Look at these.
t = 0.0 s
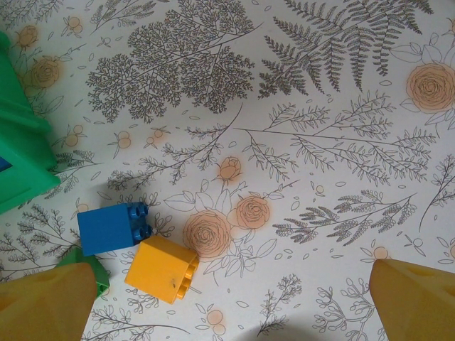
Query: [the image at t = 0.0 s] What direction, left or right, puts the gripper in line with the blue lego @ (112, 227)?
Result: left
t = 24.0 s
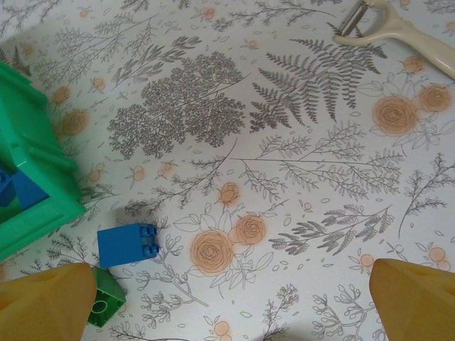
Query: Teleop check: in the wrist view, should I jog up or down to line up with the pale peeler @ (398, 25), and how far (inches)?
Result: 3.4 up
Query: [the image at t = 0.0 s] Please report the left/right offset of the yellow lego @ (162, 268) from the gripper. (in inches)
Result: 1.9 left
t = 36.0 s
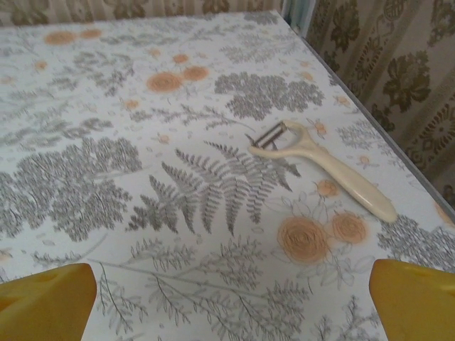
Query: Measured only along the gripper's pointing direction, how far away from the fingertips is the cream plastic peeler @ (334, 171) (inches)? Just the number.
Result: 5.9
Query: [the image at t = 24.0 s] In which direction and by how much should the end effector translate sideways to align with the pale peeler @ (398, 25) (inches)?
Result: 6.4 right
